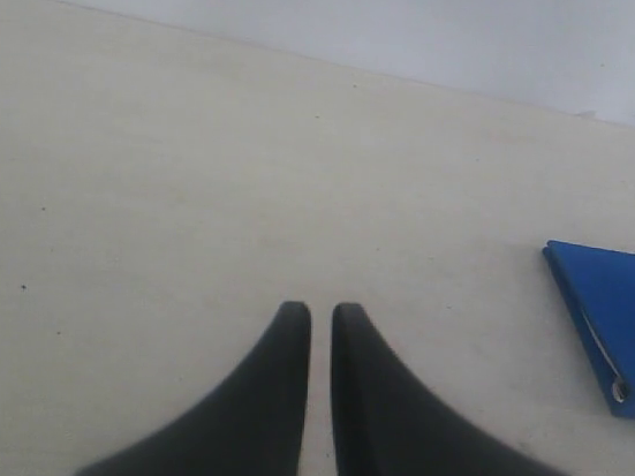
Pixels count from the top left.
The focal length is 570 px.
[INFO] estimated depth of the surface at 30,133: 41.6 cm.
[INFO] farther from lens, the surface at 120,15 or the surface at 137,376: The surface at 120,15.
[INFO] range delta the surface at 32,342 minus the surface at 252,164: -15.6 cm.
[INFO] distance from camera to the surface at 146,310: 31.6 cm.
